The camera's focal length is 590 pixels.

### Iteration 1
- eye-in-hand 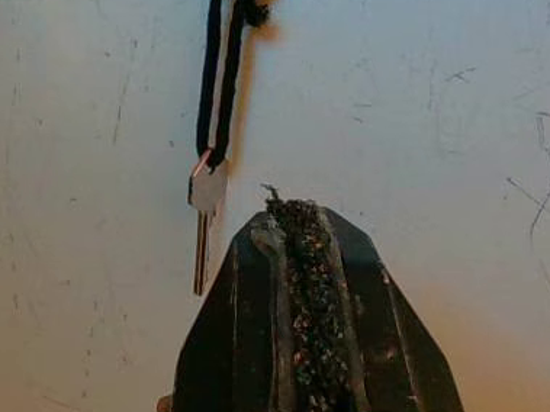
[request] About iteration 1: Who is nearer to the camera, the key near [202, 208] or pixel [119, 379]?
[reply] key near [202, 208]

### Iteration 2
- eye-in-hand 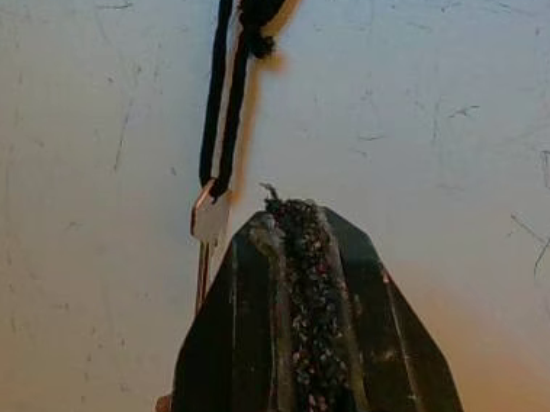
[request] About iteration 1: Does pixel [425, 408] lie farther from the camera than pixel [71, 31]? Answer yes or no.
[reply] no
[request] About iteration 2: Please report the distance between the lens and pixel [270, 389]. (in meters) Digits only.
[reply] 0.072
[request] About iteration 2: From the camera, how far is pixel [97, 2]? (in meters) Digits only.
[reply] 0.185
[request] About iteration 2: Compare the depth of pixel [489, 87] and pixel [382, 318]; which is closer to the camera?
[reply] pixel [382, 318]
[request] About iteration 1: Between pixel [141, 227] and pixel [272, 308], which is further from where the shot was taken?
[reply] pixel [141, 227]
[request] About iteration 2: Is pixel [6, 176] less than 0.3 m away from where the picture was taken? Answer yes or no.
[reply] yes
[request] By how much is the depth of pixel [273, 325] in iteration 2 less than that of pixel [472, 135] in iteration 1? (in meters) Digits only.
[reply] 0.075
